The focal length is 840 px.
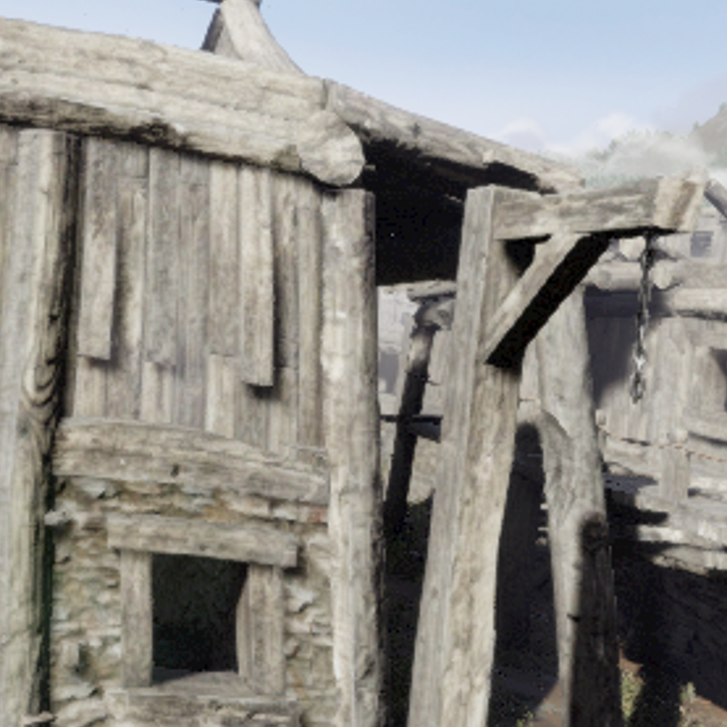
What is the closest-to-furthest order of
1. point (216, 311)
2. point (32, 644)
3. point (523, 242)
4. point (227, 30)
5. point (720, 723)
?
point (523, 242), point (32, 644), point (216, 311), point (227, 30), point (720, 723)

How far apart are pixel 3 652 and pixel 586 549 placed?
14.7ft

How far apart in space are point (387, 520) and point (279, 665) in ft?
36.5

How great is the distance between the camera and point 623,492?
9.93m

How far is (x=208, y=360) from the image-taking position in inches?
245

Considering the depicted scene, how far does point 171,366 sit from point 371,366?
1.55 meters

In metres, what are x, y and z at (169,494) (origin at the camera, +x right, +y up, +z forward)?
(-1.42, -0.91, 6.13)

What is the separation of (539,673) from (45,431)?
834 cm

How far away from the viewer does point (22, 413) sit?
5.60 m

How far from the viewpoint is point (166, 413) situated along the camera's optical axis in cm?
610

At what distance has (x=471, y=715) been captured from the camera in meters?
4.64

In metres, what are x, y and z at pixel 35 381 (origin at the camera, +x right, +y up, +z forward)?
(-2.27, -0.12, 5.63)

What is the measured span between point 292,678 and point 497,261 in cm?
365

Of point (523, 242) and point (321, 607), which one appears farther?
point (321, 607)

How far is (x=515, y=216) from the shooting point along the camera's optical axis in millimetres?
4257

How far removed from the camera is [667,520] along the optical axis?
32.1 feet

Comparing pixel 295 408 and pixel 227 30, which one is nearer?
pixel 295 408

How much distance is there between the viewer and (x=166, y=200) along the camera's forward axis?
6092 mm

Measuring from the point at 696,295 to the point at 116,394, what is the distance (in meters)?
9.97

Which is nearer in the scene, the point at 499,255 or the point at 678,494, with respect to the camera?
the point at 499,255

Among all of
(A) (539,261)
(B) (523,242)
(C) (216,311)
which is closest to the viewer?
(A) (539,261)

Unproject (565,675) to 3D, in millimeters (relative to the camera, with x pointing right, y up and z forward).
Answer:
(1542, -2413, 7501)

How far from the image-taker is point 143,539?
595 centimetres
